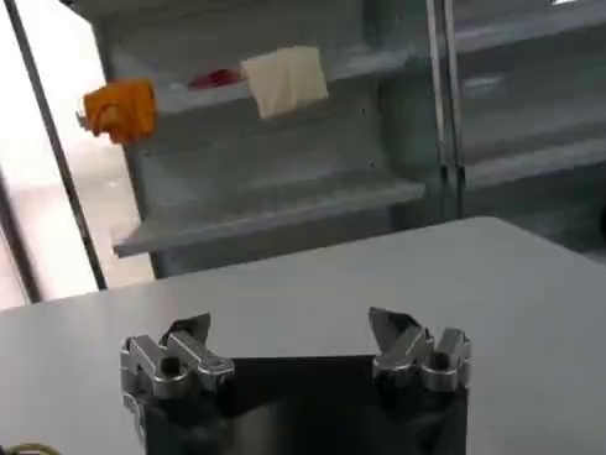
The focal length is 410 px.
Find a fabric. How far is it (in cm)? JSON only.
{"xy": [283, 73], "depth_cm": 106.5}
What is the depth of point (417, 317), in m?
0.385
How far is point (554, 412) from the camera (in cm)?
25.0
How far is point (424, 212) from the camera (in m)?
1.207
